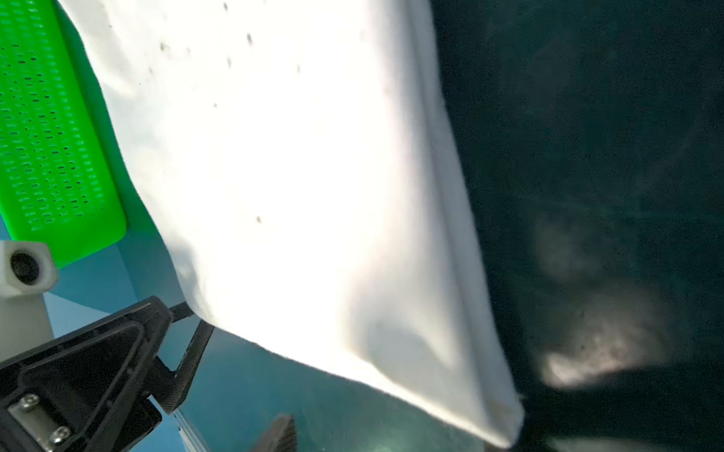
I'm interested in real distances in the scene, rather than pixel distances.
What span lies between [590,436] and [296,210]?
0.292ft

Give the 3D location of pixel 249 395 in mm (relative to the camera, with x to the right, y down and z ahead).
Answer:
(-77, 110, 244)

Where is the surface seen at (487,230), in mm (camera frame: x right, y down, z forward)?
(28, 1, 77)

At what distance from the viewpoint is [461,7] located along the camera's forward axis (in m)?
0.068

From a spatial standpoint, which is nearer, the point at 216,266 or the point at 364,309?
the point at 364,309

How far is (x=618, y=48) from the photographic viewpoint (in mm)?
52

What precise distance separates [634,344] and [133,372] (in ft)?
0.788

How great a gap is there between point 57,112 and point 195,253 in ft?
1.106

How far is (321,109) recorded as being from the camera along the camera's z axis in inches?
3.26

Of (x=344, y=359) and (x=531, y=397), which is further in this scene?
(x=344, y=359)

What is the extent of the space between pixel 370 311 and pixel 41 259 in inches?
9.69

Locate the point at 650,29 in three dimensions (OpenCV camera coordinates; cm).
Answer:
(4.2, -2.7, 4.9)

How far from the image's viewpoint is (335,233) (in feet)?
0.306

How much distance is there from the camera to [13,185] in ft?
1.256

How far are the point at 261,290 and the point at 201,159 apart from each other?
0.057m

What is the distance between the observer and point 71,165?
1.354 feet

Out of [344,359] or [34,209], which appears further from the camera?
[34,209]

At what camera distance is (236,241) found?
0.148 meters

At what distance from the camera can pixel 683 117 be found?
4.9 cm

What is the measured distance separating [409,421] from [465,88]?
99 mm

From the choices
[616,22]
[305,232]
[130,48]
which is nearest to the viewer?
[616,22]

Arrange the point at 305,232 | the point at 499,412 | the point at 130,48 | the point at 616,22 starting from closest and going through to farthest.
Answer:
the point at 616,22, the point at 499,412, the point at 305,232, the point at 130,48

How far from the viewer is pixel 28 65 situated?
0.389m
